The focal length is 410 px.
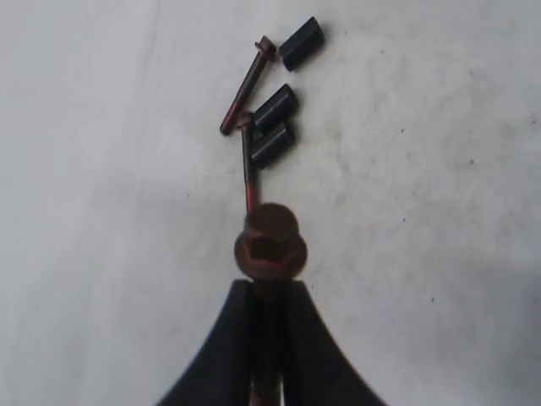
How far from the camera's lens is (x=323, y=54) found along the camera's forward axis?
28.4 centimetres

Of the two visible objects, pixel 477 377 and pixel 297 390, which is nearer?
pixel 297 390

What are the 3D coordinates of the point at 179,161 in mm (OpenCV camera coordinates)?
(-77, -19, 338)

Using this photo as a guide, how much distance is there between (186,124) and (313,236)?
141mm

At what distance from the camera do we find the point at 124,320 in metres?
0.36

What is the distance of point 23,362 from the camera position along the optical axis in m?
0.42

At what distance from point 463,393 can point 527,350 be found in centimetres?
4.3

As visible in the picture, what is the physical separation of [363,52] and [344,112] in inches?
1.56

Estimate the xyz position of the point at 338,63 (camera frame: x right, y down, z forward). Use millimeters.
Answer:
(43, -81, 279)

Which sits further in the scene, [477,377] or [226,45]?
[226,45]

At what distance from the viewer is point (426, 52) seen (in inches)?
9.95

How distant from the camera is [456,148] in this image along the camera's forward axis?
241 millimetres

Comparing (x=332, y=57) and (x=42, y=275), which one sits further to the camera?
(x=42, y=275)

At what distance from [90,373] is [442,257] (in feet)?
1.05

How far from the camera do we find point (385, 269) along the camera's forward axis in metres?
0.26

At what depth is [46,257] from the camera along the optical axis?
414mm

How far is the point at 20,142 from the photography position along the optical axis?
0.44 meters

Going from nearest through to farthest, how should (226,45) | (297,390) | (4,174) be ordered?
(297,390)
(226,45)
(4,174)

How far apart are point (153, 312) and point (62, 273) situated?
0.389ft

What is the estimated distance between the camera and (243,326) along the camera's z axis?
9.4 cm

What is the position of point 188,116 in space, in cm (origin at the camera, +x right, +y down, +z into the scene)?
(-6.9, -5.5, 33.7)

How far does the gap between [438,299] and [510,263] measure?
43 mm

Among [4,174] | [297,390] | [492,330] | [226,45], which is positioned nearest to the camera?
[297,390]
